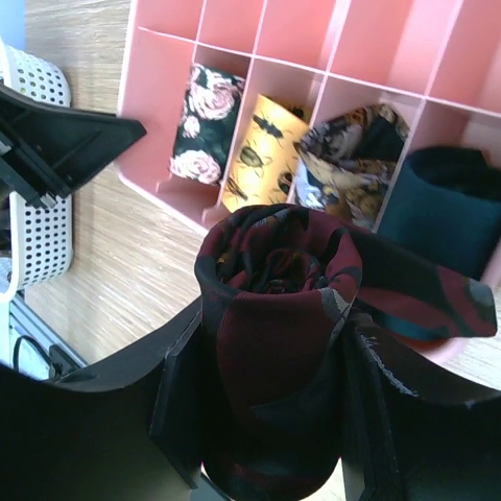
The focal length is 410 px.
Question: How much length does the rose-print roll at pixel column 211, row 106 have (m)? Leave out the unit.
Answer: 0.07

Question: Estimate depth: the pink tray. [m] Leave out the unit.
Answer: 0.23

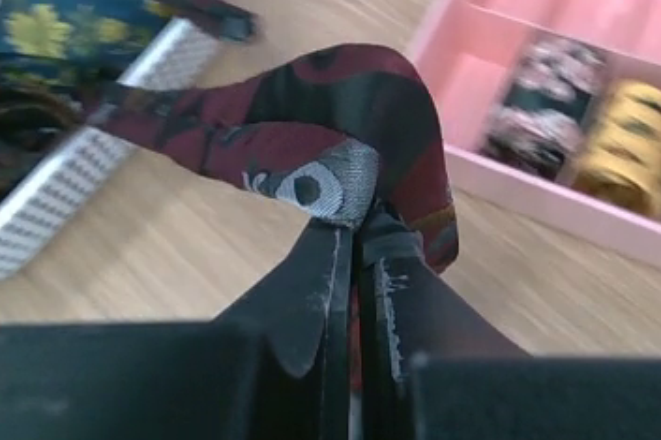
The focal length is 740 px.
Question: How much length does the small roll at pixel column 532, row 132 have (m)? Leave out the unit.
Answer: 0.09

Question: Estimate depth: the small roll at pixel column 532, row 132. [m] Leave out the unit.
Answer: 0.45

